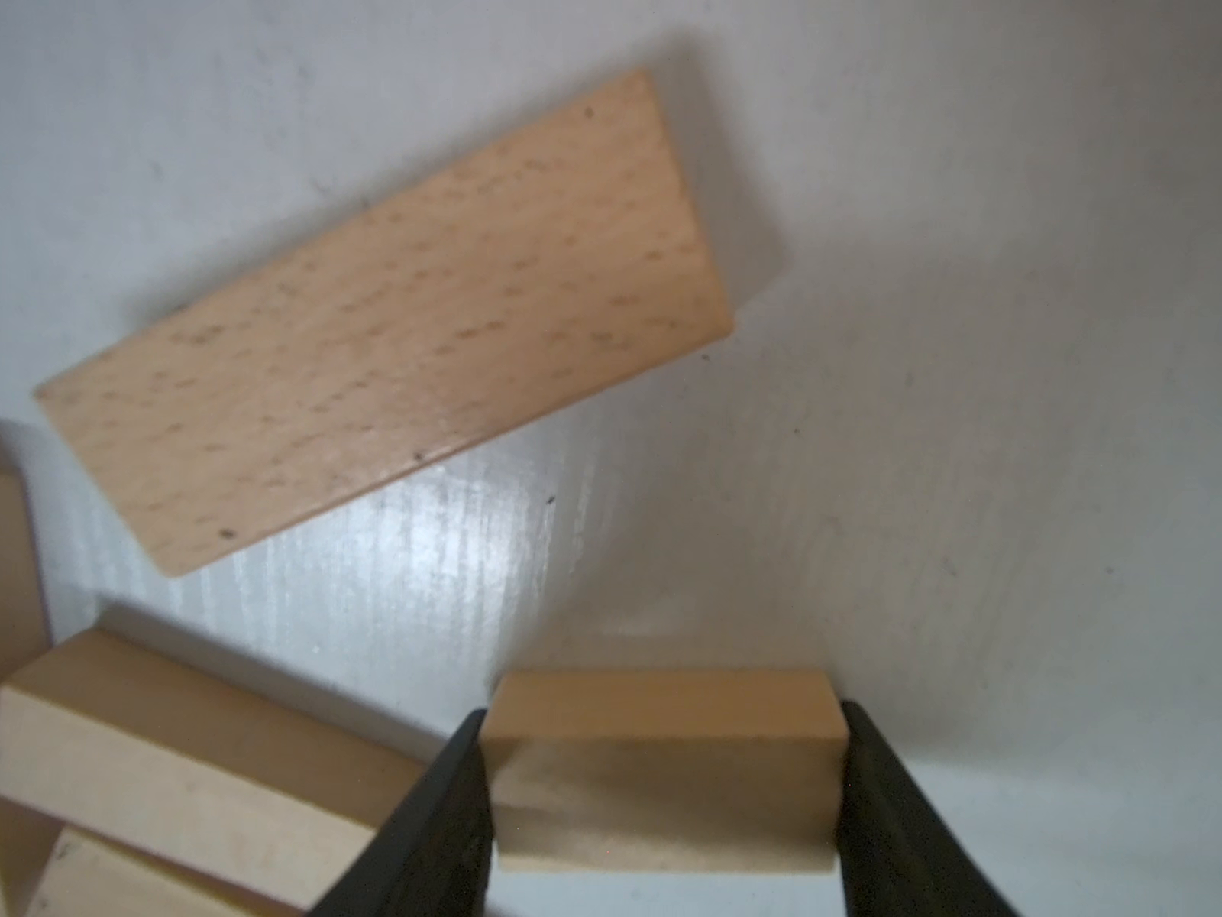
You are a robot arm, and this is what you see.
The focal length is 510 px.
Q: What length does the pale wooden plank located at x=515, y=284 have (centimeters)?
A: Roughly 9.0 centimeters.
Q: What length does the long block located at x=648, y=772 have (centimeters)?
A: Roughly 5.9 centimeters.
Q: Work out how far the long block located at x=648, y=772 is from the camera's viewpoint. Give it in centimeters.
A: About 8.6 centimeters.
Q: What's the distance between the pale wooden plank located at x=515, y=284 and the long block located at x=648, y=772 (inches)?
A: Best guess: 2.9 inches.
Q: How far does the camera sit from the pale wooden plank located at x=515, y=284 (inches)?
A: Depth: 2.6 inches.
